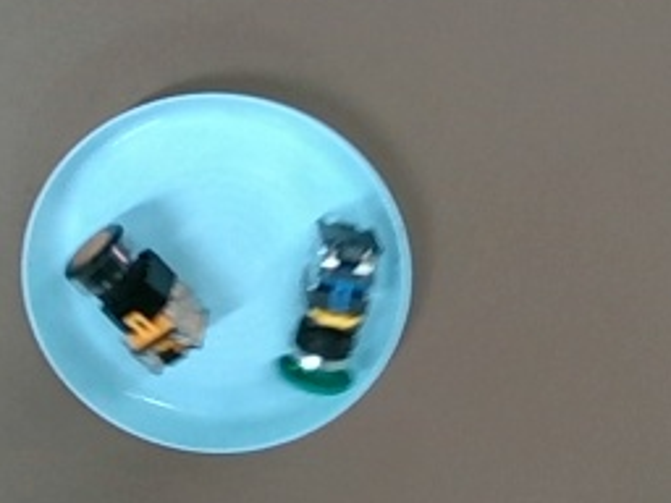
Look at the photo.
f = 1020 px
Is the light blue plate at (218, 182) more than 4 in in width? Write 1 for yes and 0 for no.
1
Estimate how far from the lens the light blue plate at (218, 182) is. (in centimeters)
48.6 cm.
